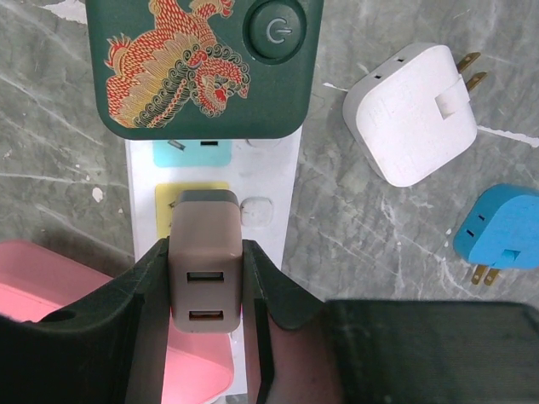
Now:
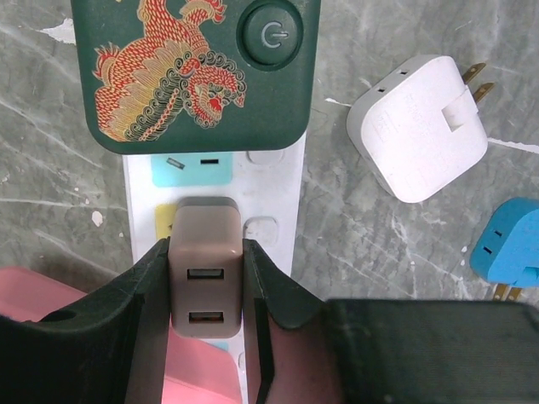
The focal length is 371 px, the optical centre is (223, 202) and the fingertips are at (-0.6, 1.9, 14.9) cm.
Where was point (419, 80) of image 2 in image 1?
[415, 68]
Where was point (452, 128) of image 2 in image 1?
[444, 116]
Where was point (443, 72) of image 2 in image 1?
[438, 60]
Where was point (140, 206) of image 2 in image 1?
[141, 185]
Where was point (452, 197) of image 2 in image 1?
[440, 182]
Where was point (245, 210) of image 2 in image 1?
[242, 190]
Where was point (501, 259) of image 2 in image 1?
[482, 242]
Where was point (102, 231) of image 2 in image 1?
[102, 207]
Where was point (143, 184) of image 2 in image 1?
[144, 164]
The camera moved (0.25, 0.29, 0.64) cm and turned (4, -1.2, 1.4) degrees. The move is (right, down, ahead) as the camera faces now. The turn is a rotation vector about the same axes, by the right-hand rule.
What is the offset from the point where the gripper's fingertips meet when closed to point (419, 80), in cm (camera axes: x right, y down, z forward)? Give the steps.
In image 1: (415, 68)
Lens distortion: small
Without the rotation = (415, 68) rotated by (-4, 1.2, -1.4) degrees = (417, 91)
Shift in y = 91 − 80 = 11 px
Pixels from centre = 91 − 202 = -111 px
Depth = (focal length × move down − pixels from centre × move ahead) / shift = (371 × 0.29 − (-111) × 0.64) / 11 = (107.59 − (-71.04)) / 11 = 178.63 / 11 = 16.2 cm
Right of the camera = (x − centre x) × depth / focal length = (419 − 223) × 16.2 / 371 = 8.6 cm
Down from the camera = (y − centre y) × depth / focal length = (80 − 202) × 16.2 / 371 = -5.3 cm
Offset = (right, down, depth) − fingertips = (8.6, -5.3, 16.2) − (-0.6, 1.9, 14.9) = (9.2, -7.2, 1.3) cm
Would closing now pinch that exact spot? no
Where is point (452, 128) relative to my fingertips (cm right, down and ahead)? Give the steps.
In image 1: (444, 116)
Lens distortion: small
Without the rotation = (444, 116) rotated by (-4, 1.2, -1.4) degrees = (450, 137)
Shift in y = 137 − 128 = 9 px, too small to triangulate
Estimated depth ≈ 18.3 cm
Right of the camera = (x − centre x) × depth / focal length = (452 − 223) × 18.3 / 371 = 11.3 cm
Down from the camera = (y − centre y) × depth / focal length = (128 − 202) × 18.3 / 371 = -3.7 cm
Offset = (right, down, depth) − fingertips = (11.3, -3.7, 18.3) − (-0.6, 1.9, 14.9) = (11.9, -5.6, 3.4) cm
Would closing now pinch that exact spot? no
